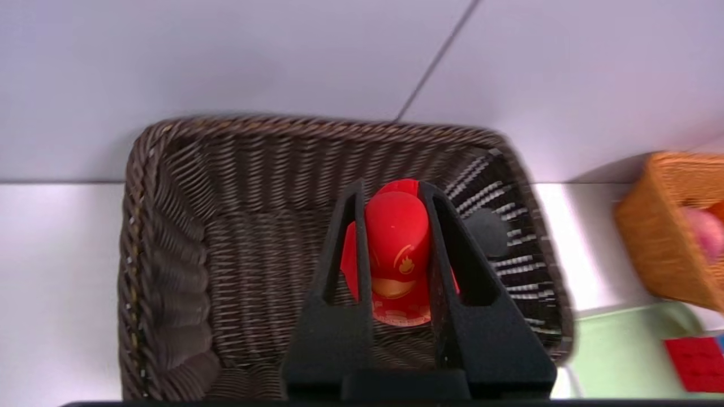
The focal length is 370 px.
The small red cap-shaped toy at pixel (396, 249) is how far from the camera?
4.0 inches, roughly.
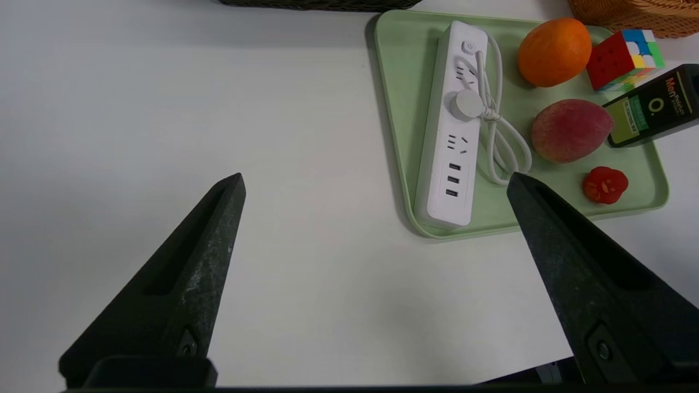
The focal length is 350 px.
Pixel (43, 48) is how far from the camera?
12.4 inches, roughly.
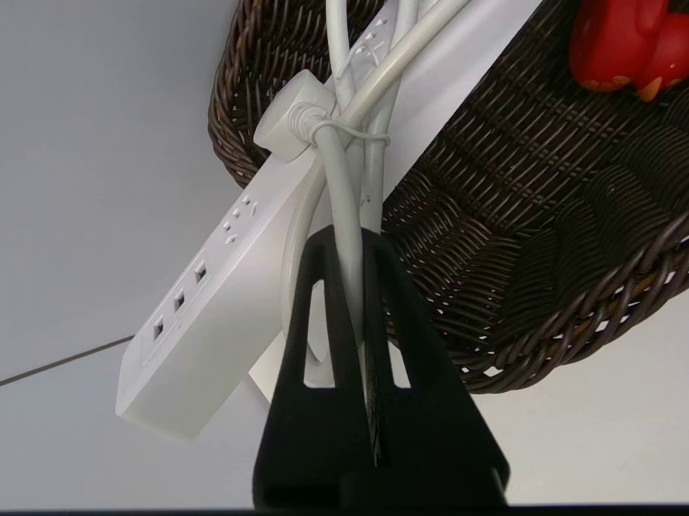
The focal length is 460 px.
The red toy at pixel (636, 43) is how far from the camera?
7.4 inches, roughly.
